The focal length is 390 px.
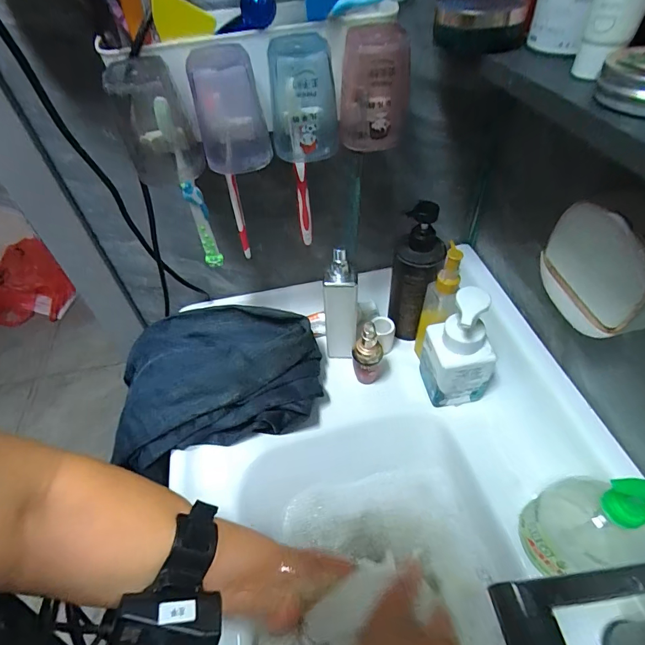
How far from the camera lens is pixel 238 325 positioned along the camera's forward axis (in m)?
0.542

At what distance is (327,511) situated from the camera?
0.495m

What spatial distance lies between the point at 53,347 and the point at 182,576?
6.132 feet

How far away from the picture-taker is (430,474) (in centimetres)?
51.4

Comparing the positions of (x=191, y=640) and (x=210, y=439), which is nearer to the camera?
(x=191, y=640)

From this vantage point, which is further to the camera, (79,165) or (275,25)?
(79,165)

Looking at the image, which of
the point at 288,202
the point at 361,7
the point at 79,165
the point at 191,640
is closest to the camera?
the point at 191,640

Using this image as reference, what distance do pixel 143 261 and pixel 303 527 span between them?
422 millimetres

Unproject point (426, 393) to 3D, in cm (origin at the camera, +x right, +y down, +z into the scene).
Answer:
(14.2, 9.7, 53.2)

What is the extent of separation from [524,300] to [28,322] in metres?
2.244

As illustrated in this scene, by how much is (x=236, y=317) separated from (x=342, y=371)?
0.170 metres

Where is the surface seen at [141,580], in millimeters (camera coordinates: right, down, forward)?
(-130, 186, 281)

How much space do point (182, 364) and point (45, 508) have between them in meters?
0.242

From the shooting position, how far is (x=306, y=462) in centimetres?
50.8

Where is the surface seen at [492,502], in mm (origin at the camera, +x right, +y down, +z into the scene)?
(208, 220, 477)

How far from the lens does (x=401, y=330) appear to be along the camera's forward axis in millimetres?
575

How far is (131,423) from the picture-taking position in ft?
1.525

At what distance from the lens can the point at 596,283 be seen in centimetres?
35.3

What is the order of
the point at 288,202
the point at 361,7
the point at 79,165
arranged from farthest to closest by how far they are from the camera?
1. the point at 288,202
2. the point at 79,165
3. the point at 361,7

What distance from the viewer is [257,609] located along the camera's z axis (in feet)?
1.089

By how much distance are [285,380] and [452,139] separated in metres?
0.361

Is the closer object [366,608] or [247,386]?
[366,608]

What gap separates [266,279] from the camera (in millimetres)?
625
